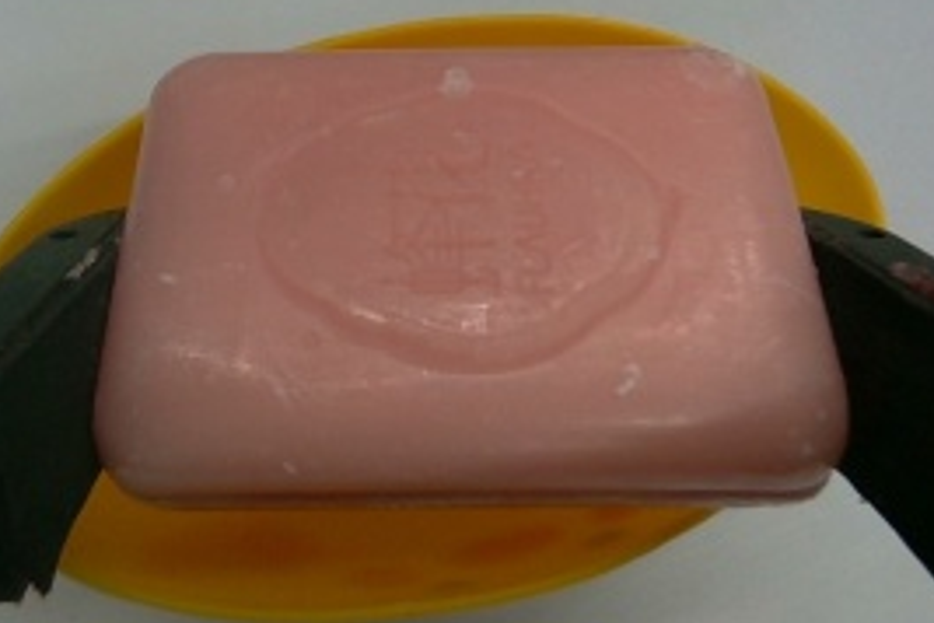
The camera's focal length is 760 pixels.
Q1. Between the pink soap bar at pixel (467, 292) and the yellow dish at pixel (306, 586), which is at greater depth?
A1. The yellow dish.

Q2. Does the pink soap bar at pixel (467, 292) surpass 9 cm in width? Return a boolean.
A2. False

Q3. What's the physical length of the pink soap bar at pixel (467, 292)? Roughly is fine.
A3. Around 7 cm.

